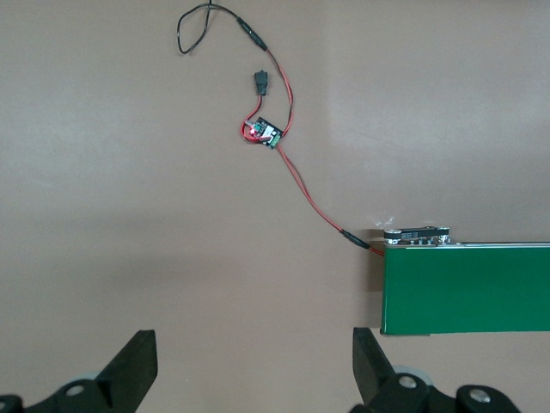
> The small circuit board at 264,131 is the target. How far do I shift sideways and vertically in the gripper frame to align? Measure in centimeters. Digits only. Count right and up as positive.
-1.3, 16.0
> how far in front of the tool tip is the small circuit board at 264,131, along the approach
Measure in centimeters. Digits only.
41.5
